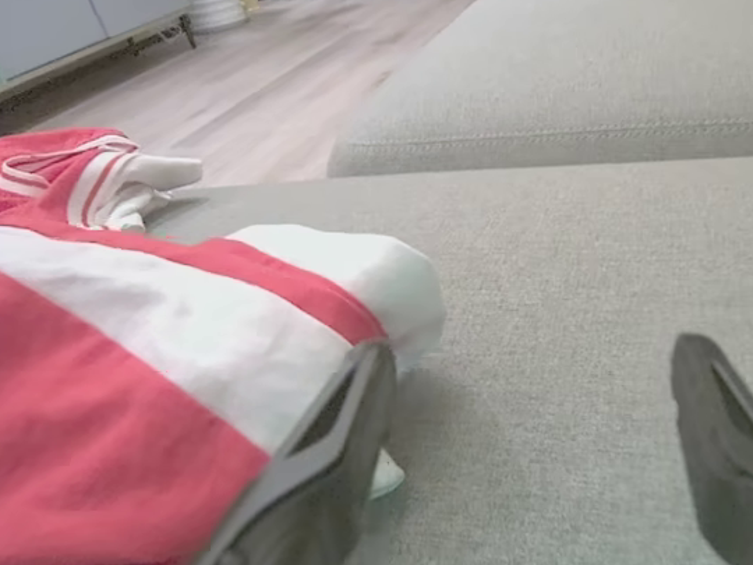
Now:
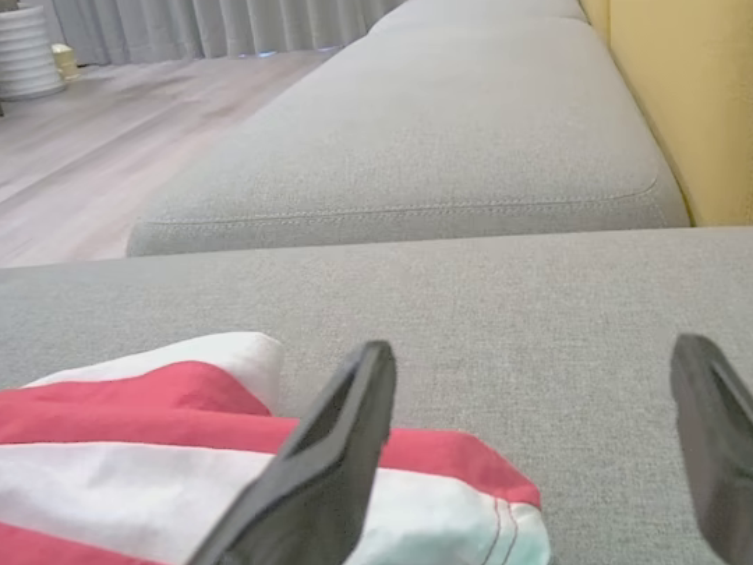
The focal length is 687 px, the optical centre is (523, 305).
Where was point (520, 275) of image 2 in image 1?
out of view
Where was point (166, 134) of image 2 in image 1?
[340, 62]
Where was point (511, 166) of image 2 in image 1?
[726, 81]
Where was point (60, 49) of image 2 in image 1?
out of view
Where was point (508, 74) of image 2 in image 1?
out of view
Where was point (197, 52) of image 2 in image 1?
out of view
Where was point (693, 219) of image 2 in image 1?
out of view
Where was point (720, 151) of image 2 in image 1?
out of view
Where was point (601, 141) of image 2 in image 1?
out of view
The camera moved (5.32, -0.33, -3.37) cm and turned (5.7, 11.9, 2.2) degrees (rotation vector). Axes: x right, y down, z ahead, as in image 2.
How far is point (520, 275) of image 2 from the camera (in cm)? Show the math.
In image 1: out of view, so can't triangulate
Depth ≈ 39.9 cm
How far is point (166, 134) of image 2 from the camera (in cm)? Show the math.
In image 1: (340, 62)
Lens distortion: small
Corrected for the turn = (340, 62) rotated by (-5.7, -11.9, -2.2) degrees = (175, 130)
Parallax in x = 175 - 166 = 9 px, too small to triangulate
Depth ≈ 230.3 cm
